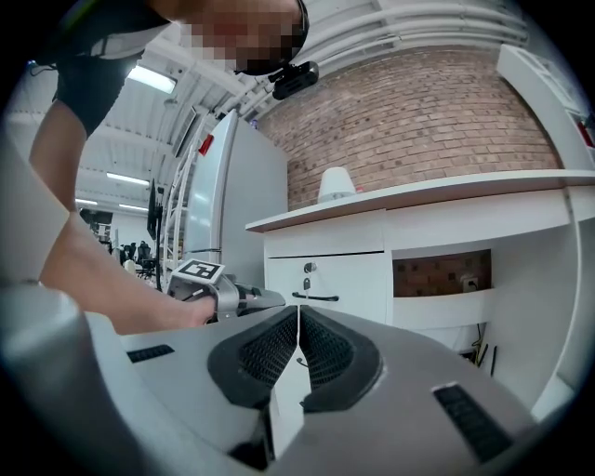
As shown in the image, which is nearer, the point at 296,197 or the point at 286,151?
the point at 296,197

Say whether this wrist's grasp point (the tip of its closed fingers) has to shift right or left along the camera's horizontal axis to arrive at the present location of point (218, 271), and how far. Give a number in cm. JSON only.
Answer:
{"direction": "left", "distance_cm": 11.2}

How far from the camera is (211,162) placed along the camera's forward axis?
0.63 metres

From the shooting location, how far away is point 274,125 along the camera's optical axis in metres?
1.34

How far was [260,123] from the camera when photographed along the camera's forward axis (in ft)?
4.99

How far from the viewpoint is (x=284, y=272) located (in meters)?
0.35

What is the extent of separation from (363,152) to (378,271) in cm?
85.2

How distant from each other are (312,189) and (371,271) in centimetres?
83.2

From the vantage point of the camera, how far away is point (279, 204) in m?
0.92

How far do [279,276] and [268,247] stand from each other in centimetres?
8.8

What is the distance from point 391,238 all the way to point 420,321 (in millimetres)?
553

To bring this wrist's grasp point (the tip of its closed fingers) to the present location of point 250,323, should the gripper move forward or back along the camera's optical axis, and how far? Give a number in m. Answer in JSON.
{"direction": "back", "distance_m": 0.031}

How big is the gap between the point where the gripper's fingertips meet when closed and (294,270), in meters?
0.23

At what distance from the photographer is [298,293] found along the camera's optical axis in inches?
12.61

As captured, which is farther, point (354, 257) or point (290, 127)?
point (290, 127)

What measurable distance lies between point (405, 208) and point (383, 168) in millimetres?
659

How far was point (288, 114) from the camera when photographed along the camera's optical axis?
122.8cm

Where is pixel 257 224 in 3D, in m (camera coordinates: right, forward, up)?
(-0.108, 0.343, 0.028)

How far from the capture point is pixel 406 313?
1.566 feet

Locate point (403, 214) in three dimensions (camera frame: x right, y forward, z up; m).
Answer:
(0.190, 0.222, 0.039)

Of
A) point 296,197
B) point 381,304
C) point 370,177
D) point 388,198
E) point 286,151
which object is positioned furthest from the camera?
point 286,151

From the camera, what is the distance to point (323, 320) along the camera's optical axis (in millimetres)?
83

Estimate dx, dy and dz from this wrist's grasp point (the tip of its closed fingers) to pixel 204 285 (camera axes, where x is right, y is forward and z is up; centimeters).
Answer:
(-11.4, 4.5, -1.0)

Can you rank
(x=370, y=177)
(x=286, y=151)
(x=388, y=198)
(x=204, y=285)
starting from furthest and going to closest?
(x=286, y=151), (x=370, y=177), (x=388, y=198), (x=204, y=285)

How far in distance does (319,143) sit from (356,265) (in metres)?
1.06

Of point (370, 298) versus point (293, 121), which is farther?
point (293, 121)

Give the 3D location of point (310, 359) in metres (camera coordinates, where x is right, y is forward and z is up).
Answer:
(0.007, 0.082, -0.089)
